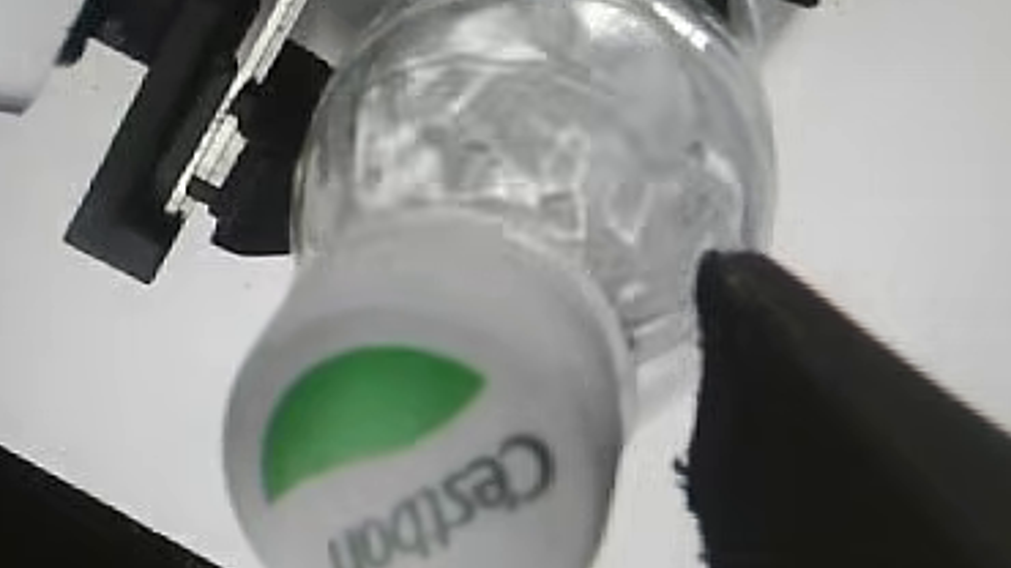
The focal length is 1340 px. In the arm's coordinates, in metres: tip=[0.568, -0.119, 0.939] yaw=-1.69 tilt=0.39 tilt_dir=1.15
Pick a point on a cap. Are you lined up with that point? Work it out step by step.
Cap: pixel (411, 471)
Going straight down, the gripper lands at: (321, 370)
Offset right in the picture: about 0.014 m
Offset up in the picture: about 0.005 m, after correcting for the viewing angle (in raw pixels, the point is below the landing spot)
Picture right, in the arm's axes = (cos(yaw), sin(yaw)) = (cos(-1.69), sin(-1.69)) = (-0.119, -0.993)
Picture up, in the arm's axes = (-sin(yaw), cos(yaw)) = (0.993, -0.119)
Move = offset right * picture right + offset up * picture up = 0.014 * (-0.119, -0.993) + 0.005 * (0.993, -0.119) = (0.003, -0.014) m
New position = tip + move = (0.568, -0.119) + (0.003, -0.014) = (0.571, -0.133) m
Distance to move = sqrt(0.003^2 + (-0.014)^2) = 0.014 m
Lined up (within 0.02 m)? 0.014 < 0.02, so yes
